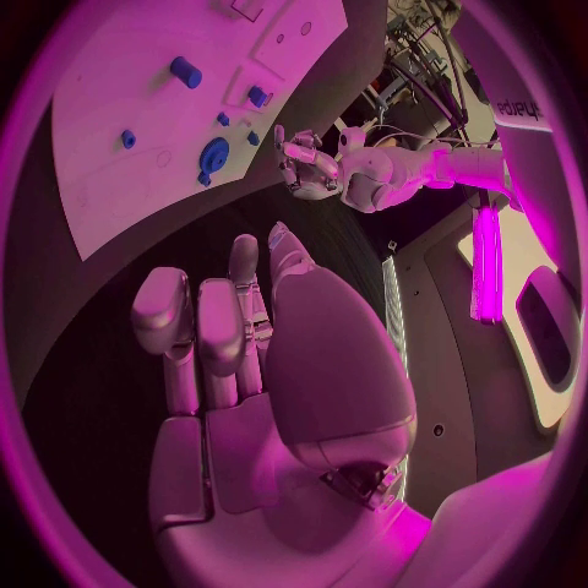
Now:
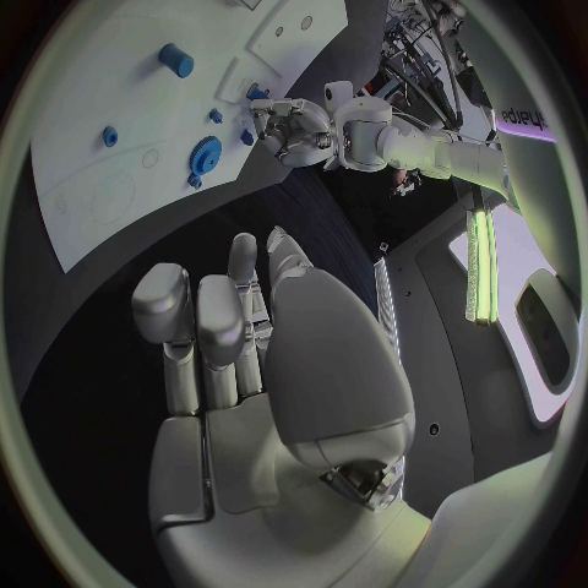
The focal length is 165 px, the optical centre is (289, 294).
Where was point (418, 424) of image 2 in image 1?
[420, 426]
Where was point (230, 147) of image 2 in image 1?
[237, 147]
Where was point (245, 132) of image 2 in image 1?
[251, 133]
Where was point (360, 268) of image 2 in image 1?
[368, 267]
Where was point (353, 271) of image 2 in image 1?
[361, 269]
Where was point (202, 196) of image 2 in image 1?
[212, 193]
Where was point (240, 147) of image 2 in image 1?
[247, 147]
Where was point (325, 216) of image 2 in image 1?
[333, 213]
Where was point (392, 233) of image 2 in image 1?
[401, 232]
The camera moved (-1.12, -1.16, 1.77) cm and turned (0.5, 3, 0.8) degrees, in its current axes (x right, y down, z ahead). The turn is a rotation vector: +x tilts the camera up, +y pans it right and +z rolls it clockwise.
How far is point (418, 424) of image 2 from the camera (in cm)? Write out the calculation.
Same point in image 1: (420, 426)
Lens distortion: too large to triangulate
Depth by eye ≈ 85.8 cm
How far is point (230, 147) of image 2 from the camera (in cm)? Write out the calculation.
Same point in image 1: (237, 147)
Lens distortion: too large to triangulate
Depth by eye ≈ 26.1 cm
